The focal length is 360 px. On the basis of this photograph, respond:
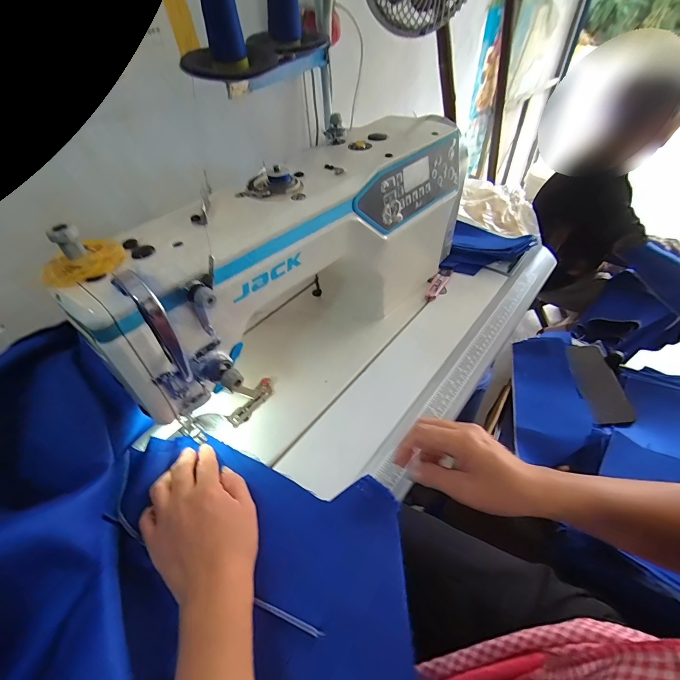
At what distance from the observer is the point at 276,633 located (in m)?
0.275

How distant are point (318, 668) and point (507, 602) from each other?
10.78 inches

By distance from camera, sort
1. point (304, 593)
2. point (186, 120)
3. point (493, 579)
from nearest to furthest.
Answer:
point (304, 593)
point (493, 579)
point (186, 120)

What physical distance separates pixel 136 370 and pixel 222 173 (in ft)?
2.030

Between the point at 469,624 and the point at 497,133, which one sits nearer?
the point at 469,624

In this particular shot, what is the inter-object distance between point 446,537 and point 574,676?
0.216 m

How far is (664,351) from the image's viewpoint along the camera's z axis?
1369mm

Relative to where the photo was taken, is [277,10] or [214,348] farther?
[277,10]

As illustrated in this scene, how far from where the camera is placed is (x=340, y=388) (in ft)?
1.501

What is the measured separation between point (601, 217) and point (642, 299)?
0.273m

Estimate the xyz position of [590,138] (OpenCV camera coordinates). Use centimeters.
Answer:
(93.5, -75.1, 132.5)

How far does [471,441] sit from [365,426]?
0.219 metres

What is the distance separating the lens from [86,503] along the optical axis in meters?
0.271

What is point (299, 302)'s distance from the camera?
0.565 m

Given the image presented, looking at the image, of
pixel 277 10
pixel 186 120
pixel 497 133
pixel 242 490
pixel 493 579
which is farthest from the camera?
pixel 497 133

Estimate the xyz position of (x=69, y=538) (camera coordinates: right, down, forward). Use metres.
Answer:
(-0.195, 0.143, 0.256)

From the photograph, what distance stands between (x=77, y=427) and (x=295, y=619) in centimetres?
26.1

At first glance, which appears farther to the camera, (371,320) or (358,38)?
(358,38)

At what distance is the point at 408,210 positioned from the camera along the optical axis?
417mm

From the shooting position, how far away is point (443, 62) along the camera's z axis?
903 mm

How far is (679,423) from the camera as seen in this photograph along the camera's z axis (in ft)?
1.997

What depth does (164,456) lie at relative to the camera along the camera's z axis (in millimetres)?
358

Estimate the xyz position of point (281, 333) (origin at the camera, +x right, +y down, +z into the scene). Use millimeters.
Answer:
(-82, -9, 504)
